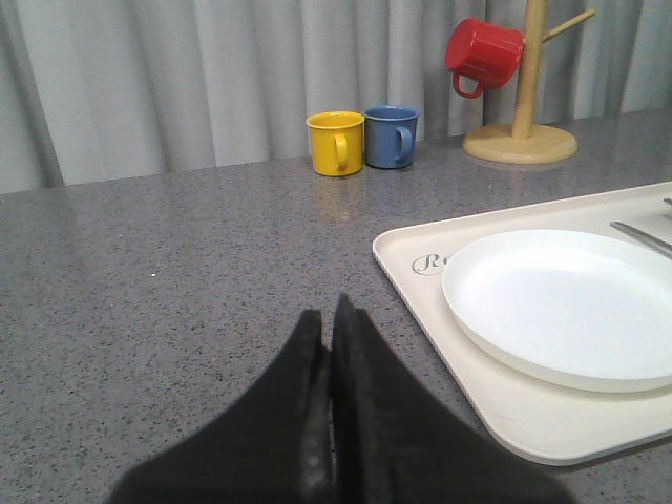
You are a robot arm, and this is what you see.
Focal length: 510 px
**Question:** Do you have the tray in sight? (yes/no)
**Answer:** yes

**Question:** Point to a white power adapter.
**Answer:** can't see any white power adapter

